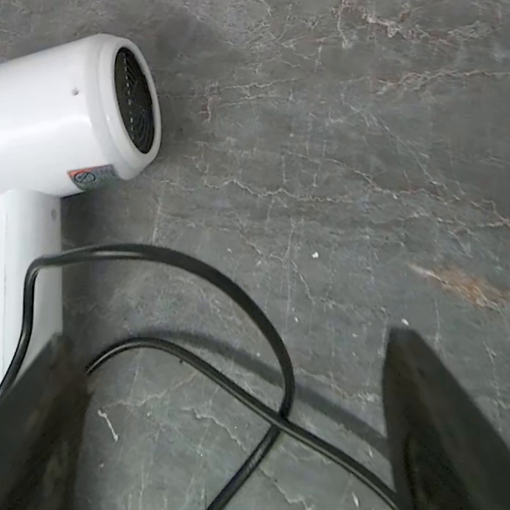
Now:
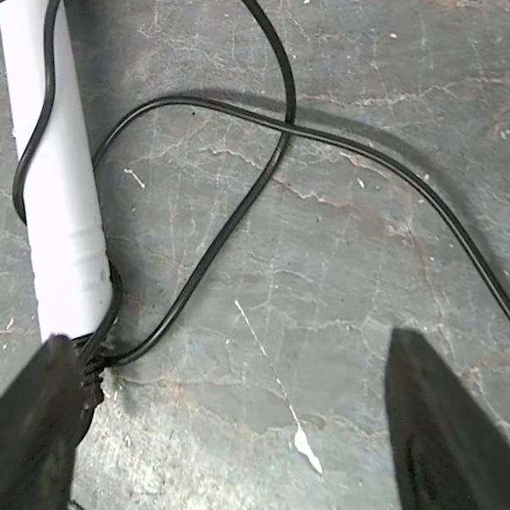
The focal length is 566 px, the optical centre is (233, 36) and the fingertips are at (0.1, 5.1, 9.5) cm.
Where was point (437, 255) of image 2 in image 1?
out of view
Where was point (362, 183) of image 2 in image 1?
[357, 500]
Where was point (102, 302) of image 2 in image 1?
out of view
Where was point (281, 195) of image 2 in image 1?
[266, 492]
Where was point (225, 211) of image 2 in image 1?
[202, 496]
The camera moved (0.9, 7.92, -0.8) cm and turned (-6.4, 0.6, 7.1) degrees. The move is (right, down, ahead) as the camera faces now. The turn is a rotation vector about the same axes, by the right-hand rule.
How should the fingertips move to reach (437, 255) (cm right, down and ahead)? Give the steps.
In image 1: out of view, so can't triangulate
Estimated depth ≈ 23.5 cm
Right of the camera ≈ 8.5 cm
Down from the camera ≈ 8.5 cm
From the fingertips = (right, down, depth) - fingertips = (8.5, 8.5, 23.5) - (0.1, 5.1, 9.5) = (8.4, 3.4, 14.0) cm
If I closed now, would that point be between the fingertips? no
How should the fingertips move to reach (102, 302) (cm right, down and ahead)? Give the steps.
In image 1: out of view, so can't triangulate
Estimated depth ≈ 27.2 cm
Right of the camera ≈ -6.3 cm
Down from the camera ≈ 11.9 cm
From the fingertips = (right, down, depth) - fingertips = (-6.3, 11.9, 27.2) - (0.1, 5.1, 9.5) = (-6.4, 6.8, 17.7) cm
If I closed now, would that point be between the fingertips? no
